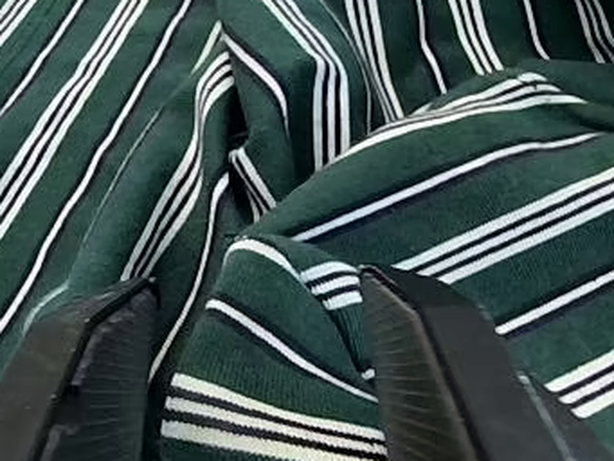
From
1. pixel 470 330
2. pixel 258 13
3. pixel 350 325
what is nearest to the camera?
pixel 470 330

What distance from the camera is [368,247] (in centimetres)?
12.5

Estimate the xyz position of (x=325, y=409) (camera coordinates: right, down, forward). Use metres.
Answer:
(0.003, 0.033, 0.101)

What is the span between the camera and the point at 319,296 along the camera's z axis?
0.378 ft

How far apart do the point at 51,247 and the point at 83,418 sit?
10.0 centimetres

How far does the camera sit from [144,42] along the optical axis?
0.191m

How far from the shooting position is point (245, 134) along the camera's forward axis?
6.21 inches

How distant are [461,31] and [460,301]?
131 mm

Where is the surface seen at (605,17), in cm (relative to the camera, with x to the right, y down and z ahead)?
(8.6, -6.2, 17.9)

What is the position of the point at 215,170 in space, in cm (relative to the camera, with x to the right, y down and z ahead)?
(-2.6, -1.7, 15.2)

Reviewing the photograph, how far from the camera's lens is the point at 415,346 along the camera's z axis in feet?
0.243

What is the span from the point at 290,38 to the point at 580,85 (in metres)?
0.078

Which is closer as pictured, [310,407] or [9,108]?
[310,407]

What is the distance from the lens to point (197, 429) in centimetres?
10.1

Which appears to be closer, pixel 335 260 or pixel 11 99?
pixel 335 260

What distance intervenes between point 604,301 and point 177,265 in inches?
3.76

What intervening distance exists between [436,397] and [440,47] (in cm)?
14.2

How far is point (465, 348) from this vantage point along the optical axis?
0.072 metres

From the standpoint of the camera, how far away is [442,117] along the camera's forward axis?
0.452 feet

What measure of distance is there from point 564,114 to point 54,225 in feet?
0.458

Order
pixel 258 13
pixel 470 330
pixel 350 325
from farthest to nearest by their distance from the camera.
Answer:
pixel 258 13 > pixel 350 325 > pixel 470 330

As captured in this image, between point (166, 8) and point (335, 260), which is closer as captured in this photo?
point (335, 260)

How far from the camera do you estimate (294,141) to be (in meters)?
0.156
